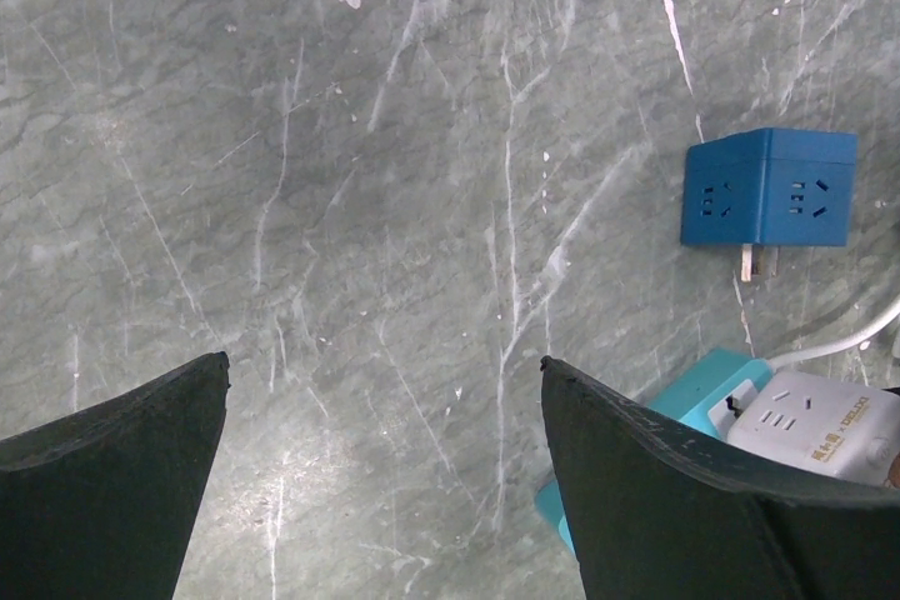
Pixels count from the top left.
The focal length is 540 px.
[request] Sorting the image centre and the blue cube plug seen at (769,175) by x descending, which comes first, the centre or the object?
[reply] The object
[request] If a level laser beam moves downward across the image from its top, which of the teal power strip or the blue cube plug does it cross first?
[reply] The blue cube plug
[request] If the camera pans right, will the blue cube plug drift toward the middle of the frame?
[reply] Yes
